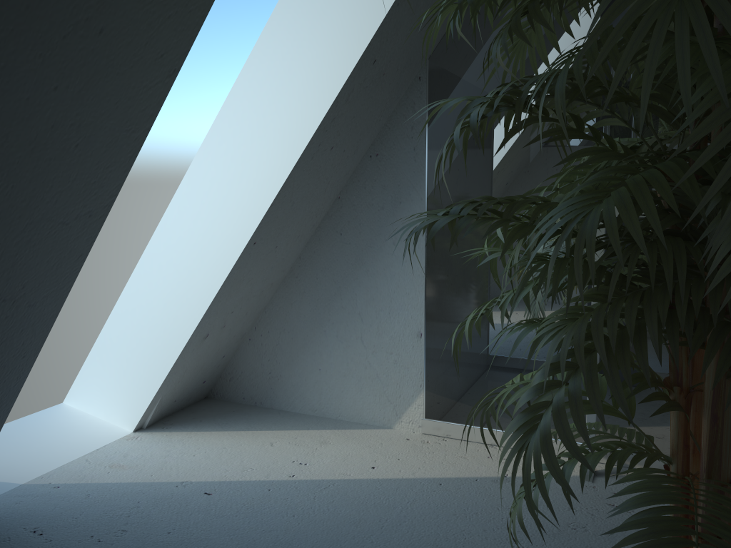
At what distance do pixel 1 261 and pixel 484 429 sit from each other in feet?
5.39

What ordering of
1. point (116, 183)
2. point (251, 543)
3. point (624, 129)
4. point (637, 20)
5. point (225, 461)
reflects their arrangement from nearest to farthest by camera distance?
point (637, 20)
point (116, 183)
point (251, 543)
point (624, 129)
point (225, 461)

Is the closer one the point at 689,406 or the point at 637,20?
the point at 637,20

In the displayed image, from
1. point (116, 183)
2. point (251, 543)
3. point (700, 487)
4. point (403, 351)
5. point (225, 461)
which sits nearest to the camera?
point (700, 487)

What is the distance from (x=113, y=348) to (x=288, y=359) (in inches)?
26.4

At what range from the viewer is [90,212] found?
4.52ft

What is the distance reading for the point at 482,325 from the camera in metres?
2.24

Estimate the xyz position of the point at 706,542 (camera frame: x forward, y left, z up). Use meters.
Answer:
(0.87, -0.47, -0.37)

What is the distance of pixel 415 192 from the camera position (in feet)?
7.48

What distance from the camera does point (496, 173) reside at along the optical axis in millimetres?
2153

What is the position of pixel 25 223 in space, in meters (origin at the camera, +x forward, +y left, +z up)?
(1.25, 0.67, 0.10)

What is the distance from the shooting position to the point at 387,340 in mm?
2401

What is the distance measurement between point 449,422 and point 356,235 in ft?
2.55

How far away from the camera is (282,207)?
6.91 feet

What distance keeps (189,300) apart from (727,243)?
1.86 m

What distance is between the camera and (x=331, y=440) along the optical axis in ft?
7.63

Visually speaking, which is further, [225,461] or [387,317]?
[387,317]

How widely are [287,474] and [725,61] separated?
180 centimetres

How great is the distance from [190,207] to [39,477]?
1001 mm

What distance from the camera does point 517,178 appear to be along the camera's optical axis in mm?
2125

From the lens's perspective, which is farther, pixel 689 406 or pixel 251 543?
pixel 251 543

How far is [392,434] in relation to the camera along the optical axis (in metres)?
2.38

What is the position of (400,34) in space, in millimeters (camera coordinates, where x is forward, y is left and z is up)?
(1932, -106, 731)
